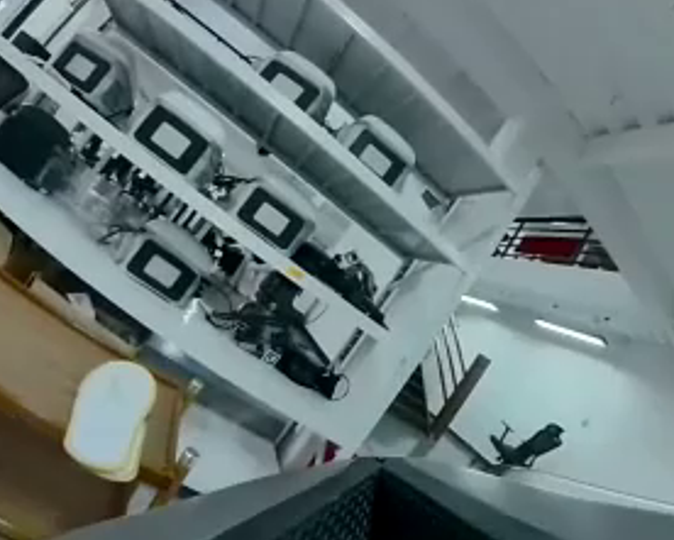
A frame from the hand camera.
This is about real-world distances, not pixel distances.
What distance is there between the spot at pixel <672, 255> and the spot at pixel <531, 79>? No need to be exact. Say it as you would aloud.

one hundred eighty-eight centimetres

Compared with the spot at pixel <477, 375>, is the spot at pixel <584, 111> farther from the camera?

no

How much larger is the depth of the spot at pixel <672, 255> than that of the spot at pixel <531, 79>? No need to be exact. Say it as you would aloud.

thirty-four centimetres

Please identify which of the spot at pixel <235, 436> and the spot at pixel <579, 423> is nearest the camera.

the spot at pixel <235, 436>

